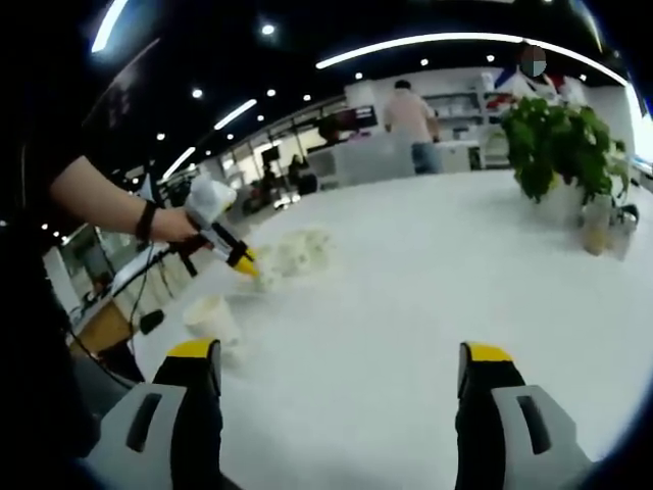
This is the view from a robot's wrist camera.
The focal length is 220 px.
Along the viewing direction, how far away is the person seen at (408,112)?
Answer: 1.988 metres.
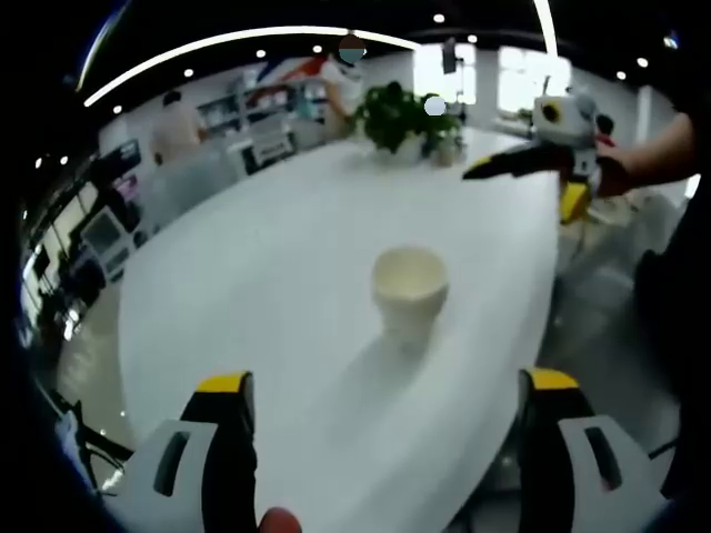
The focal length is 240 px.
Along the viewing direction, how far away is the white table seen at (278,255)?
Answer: 0.443 metres.
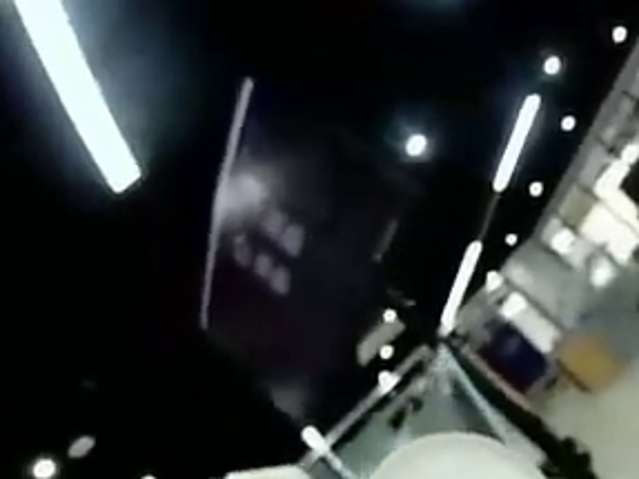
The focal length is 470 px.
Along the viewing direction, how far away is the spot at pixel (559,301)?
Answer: 5.275 metres.
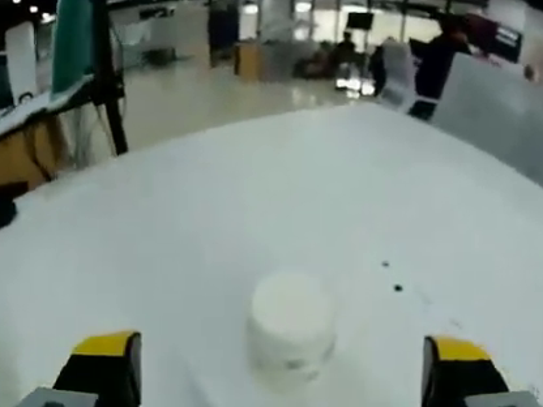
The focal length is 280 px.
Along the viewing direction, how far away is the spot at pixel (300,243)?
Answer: 0.308 metres.
